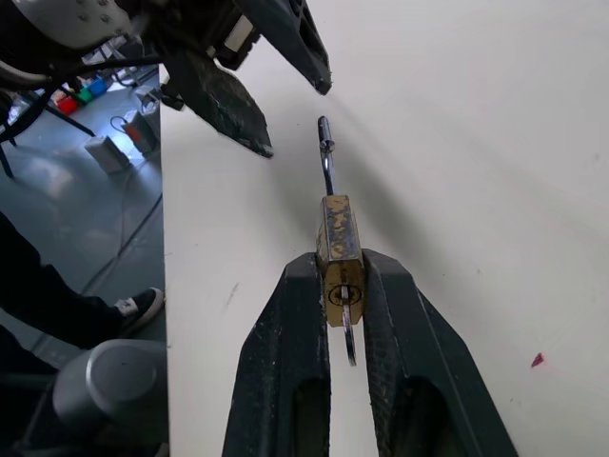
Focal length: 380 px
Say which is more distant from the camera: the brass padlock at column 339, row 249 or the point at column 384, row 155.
the point at column 384, row 155
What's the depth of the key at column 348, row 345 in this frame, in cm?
approx. 9.7 cm
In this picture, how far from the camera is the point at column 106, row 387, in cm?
approx. 32.4 cm
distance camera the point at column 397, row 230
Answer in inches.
approx. 8.2 in
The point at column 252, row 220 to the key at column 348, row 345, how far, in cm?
approx. 15.7 cm
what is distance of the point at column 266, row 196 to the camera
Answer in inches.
approx. 10.0 in
